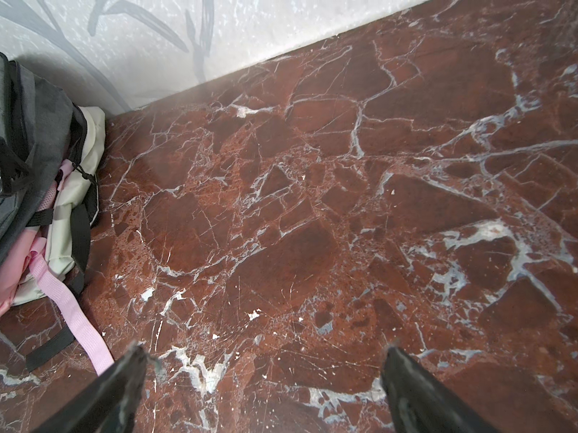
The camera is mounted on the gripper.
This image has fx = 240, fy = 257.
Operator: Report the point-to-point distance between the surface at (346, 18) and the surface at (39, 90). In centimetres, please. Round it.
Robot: The vector from the surface at (346, 18) to the surface at (39, 90) has a length of 53 centimeters.
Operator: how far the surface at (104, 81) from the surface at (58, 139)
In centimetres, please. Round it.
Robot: In the real scene, the surface at (104, 81) and the surface at (58, 139) are separated by 17 centimeters, point to point.
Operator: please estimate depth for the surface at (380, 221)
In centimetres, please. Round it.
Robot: The depth of the surface at (380, 221) is 27 centimeters.
